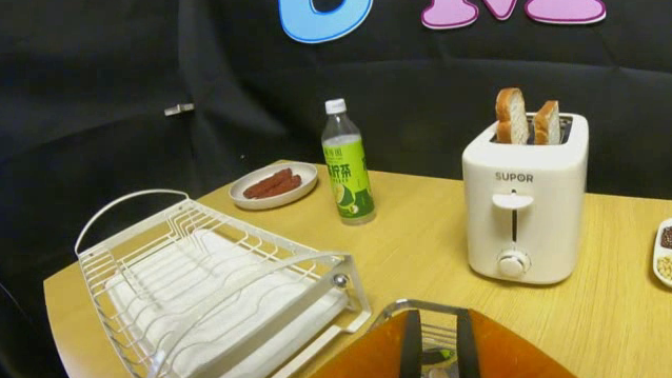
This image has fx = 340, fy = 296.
Let me know the depth of the spot at pixel <364, 271>. (Unit: inches) Roughly is fine. Just the number.
16

How far does the spot at pixel <289, 310> lie from the point of view of this shot in inches? Roughly is fine. Just the number.
11

As seen in the photo, which lies farther from the camera: the spot at pixel <346, 99> or the spot at pixel <640, 291>?
spot at pixel <346, 99>

Which is farther out, the spot at pixel <420, 211> or the spot at pixel <359, 26>?
spot at pixel <359, 26>

Find the distance between the plate @ <295, 194> and the spot at pixel <289, 310>. (Unit: inches) Roughly is fine. Just the number.
15

Depth estimate for the plate @ <295, 194>, please. (Unit: inches) Roughly is fine. Just the number.
25

